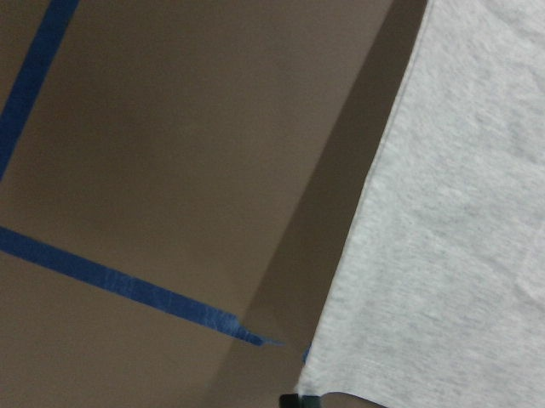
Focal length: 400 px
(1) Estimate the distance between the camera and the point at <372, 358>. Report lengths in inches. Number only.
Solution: 7.9
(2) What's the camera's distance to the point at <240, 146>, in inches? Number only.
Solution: 7.2
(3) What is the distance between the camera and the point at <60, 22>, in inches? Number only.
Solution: 6.5
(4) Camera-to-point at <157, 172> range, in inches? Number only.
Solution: 7.0
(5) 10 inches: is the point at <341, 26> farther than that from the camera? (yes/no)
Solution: No
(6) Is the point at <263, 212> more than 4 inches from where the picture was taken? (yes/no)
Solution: Yes
